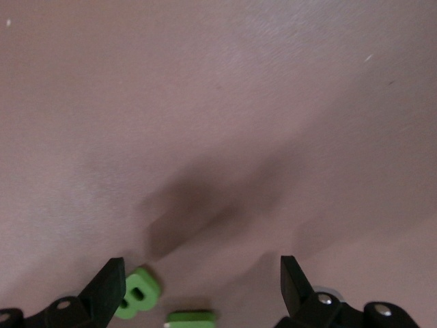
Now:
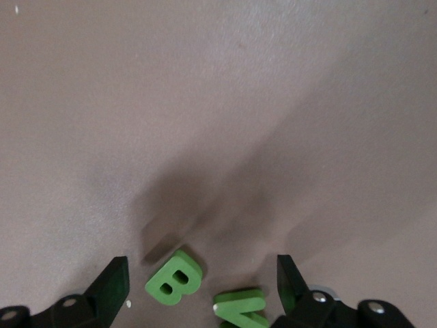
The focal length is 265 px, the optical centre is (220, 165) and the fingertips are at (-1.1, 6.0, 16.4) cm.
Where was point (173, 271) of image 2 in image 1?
[131, 288]
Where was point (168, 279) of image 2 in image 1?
[126, 295]
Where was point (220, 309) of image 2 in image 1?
[172, 327]
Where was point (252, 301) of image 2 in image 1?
[203, 324]
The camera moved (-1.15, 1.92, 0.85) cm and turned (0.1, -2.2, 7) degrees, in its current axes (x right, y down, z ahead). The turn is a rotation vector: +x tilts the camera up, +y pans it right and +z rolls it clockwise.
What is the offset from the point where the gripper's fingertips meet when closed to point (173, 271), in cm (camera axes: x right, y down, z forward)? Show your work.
Match in image 1: (131, 288)
Lens distortion: small
Without the rotation = (131, 288) rotated by (-0.1, 2.2, -7) degrees = (158, 296)
Disparity in y = 296 - 271 = 25 px
Pixels from centre = 296 - 165 = 131 px
Depth = (focal length * move down - pixels from centre * move ahead) / disparity = (265 * 1.92 - 131 * 0.85) / 25 = (508.8 - 111.35) / 25 = 397.45 / 25 = 15.9 cm
Right of the camera = (x - centre x) * depth / focal length = (173 - 220) * 15.9 / 265 = -2.8 cm
Down from the camera = (y - centre y) * depth / focal length = (271 - 165) * 15.9 / 265 = 6.4 cm
Offset = (right, down, depth) - fingertips = (-2.8, 6.4, 15.9) - (-1.1, 6.0, 16.4) = (-1.7, 0.4, -0.5) cm
Is that point where the fingertips would close? yes
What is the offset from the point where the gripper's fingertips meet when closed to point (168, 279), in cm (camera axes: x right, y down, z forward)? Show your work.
Match in image 1: (126, 295)
Lens distortion: small
Without the rotation = (126, 295) rotated by (-0.1, 2.2, -7) degrees = (153, 304)
Disparity in y = 304 - 279 = 25 px
Pixels from centre = 304 - 165 = 139 px
Depth = (focal length * move down - pixels from centre * move ahead) / disparity = (265 * 1.92 - 139 * 0.85) / 25 = (508.8 - 118.15) / 25 = 390.65 / 25 = 15.6 cm
Right of the camera = (x - centre x) * depth / focal length = (168 - 220) * 15.6 / 265 = -3.1 cm
Down from the camera = (y - centre y) * depth / focal length = (279 - 165) * 15.6 / 265 = 6.7 cm
Offset = (right, down, depth) - fingertips = (-3.1, 6.7, 15.6) - (-1.1, 6.0, 16.4) = (-2.0, 0.7, -0.8) cm
Is that point where the fingertips would close? yes
